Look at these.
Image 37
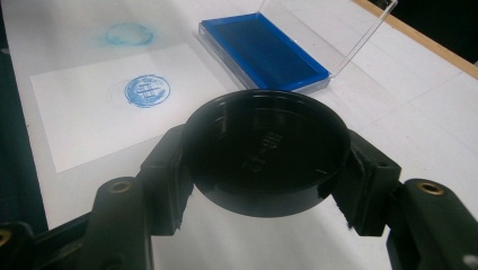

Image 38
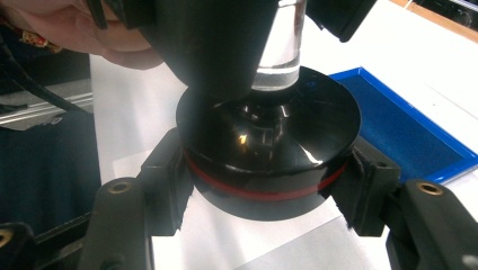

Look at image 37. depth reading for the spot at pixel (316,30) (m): 0.346
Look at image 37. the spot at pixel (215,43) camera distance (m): 0.264
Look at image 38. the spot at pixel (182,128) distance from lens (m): 0.083
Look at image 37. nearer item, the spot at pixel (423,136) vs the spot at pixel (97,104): spot at pixel (97,104)
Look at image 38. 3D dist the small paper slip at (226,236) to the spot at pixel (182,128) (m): 0.097
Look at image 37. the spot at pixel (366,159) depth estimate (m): 0.067
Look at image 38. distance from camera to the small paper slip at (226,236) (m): 0.153
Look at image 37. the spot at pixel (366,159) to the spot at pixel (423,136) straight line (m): 0.233
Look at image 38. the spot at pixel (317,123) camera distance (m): 0.074
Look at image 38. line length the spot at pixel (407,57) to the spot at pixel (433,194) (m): 0.315
